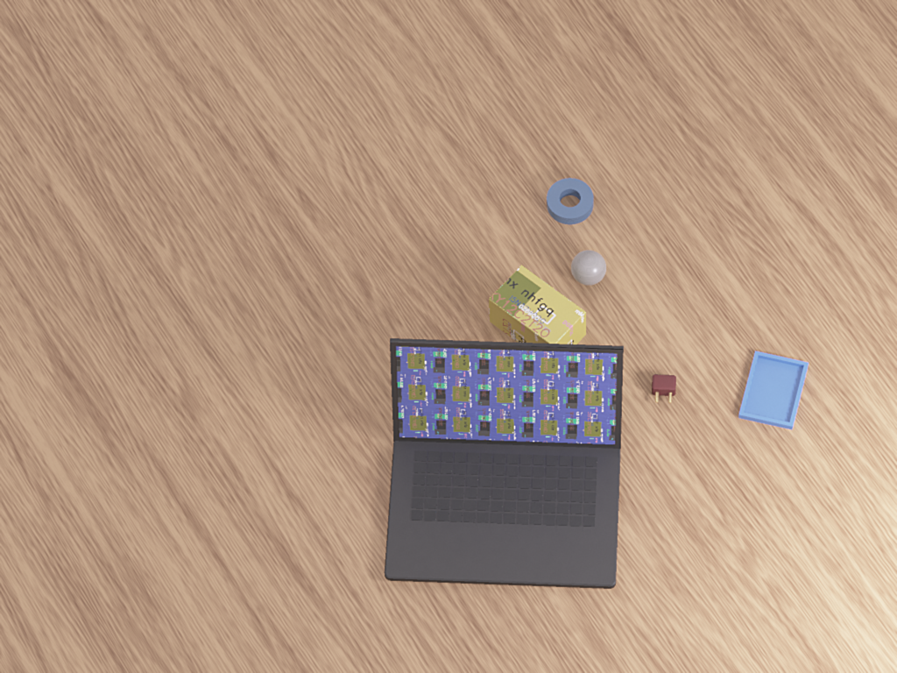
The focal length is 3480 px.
Find the distance between the tray at (x=773, y=390) and the camera. No need to be exact. Tell me briefly. Answer: Roughly 5.1 m.
From where this photo was taken, how far away is the spot at pixel (x=547, y=558)? No need to be exact. Tell me briefly. Answer: The depth is 5.0 m.
What depth would a depth sensor at the camera report for the box at (x=535, y=311)? No need to be exact. Tell me briefly. Answer: It's about 5.1 m away.
The ball at (x=589, y=267) is how far from the camera? No need to be exact. Tell me briefly. Answer: Close to 5.1 m.
Estimate how far from the lens the spot at pixel (x=540, y=301) is. No need to be exact. Tell me briefly. Answer: About 5.1 m from the camera.
